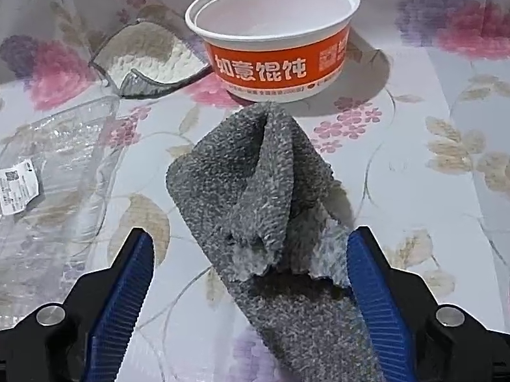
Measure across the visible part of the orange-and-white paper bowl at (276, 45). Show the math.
True size: about 11.3 cm
Opposite edges: (200, 38), (347, 38)
Size in pixels = 347 - 200 = 147 px
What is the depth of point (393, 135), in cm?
28.2
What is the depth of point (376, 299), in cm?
8.9
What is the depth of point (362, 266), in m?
0.103
